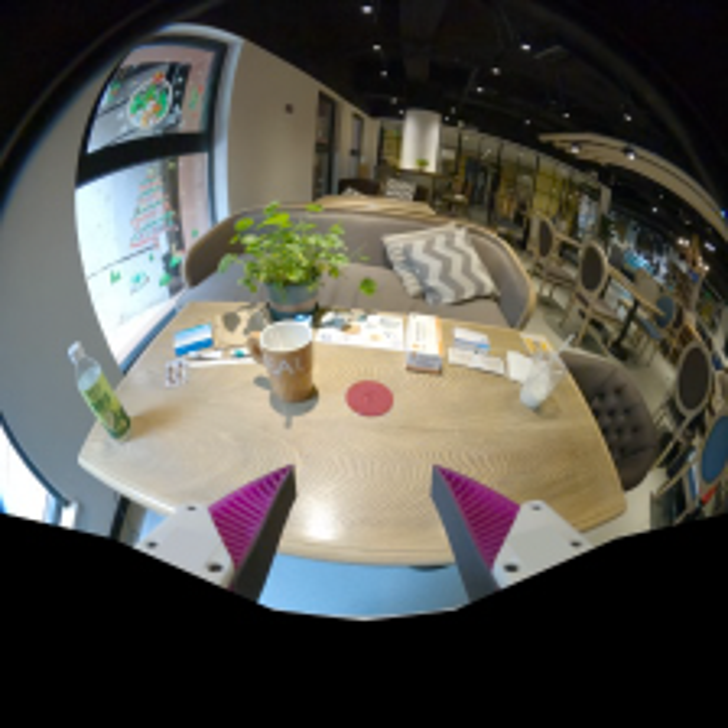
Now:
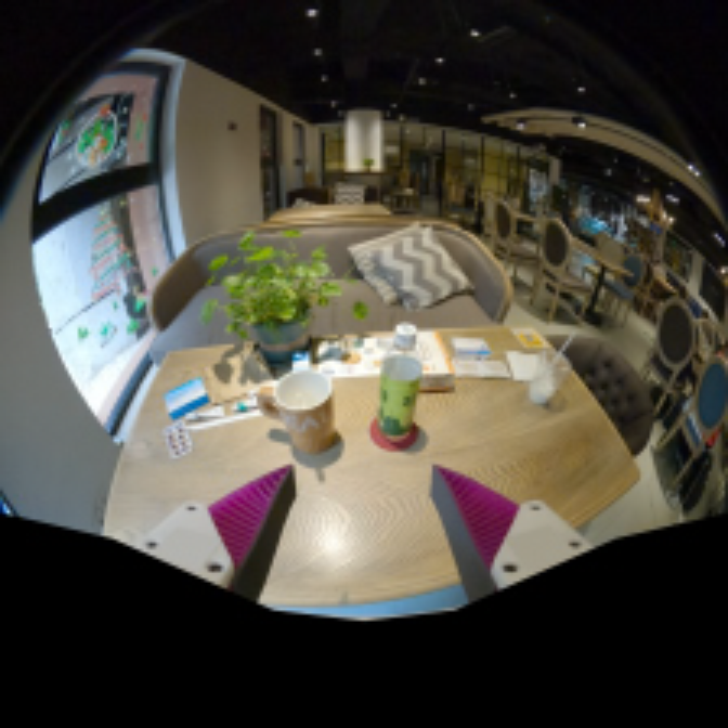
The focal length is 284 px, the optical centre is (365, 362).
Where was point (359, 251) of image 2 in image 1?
[392, 242]
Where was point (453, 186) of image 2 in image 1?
[506, 200]
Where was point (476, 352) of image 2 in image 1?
[474, 345]
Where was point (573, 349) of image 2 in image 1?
[585, 369]
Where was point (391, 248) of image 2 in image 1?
[423, 243]
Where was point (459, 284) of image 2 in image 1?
[485, 288]
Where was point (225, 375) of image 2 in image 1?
[232, 324]
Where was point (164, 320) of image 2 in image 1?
[195, 278]
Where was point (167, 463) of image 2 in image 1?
[160, 390]
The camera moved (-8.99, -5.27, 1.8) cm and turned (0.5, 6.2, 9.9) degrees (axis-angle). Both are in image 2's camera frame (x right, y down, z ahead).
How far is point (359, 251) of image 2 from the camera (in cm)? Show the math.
Match in image 1: (392, 242)
Lens distortion: too large to triangulate
Depth ≈ 142.9 cm
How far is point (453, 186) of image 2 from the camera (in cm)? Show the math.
Match in image 1: (506, 200)
Lens distortion: too large to triangulate
Depth ≈ 518.8 cm
